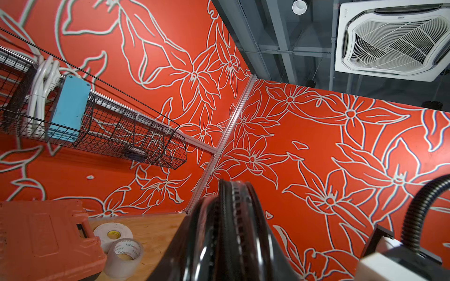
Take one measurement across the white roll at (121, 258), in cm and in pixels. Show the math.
Real span: about 8.8 cm
Edges: (107, 253), (137, 264)
Span in pixels = sqrt((137 - 107)^2 + (264 - 253)^2) = 32 px
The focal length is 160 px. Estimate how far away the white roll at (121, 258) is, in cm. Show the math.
Distance from the camera = focal length * real span / span in pixels = 160 * 8.8 / 32 = 44.0 cm
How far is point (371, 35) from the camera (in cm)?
164.0
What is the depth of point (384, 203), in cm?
59.9
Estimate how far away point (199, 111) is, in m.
0.83
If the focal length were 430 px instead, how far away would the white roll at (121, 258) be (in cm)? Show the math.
Distance from the camera = focal length * real span / span in pixels = 430 * 8.8 / 32 = 118.3 cm
